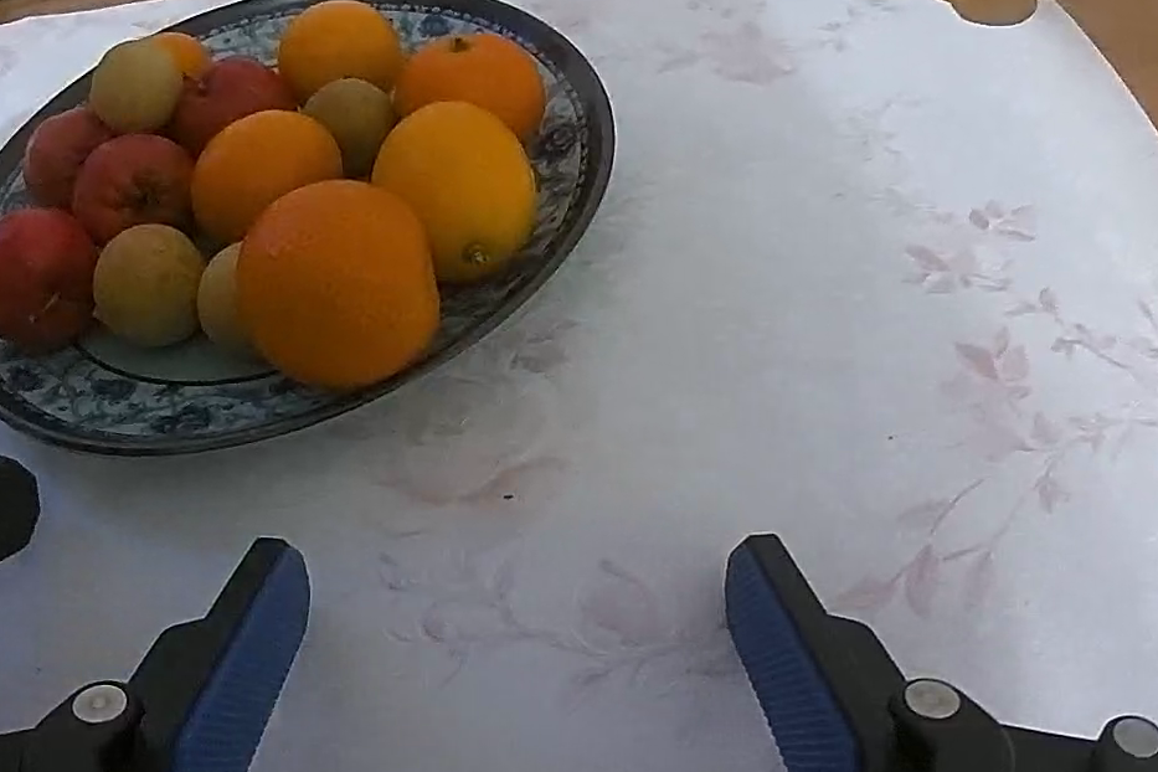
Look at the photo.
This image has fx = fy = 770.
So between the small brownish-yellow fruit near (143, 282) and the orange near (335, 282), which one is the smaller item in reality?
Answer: small brownish-yellow fruit
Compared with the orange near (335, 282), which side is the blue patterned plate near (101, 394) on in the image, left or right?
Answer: left
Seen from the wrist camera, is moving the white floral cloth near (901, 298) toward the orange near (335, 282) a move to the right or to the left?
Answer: left
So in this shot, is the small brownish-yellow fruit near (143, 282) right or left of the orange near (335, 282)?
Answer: left
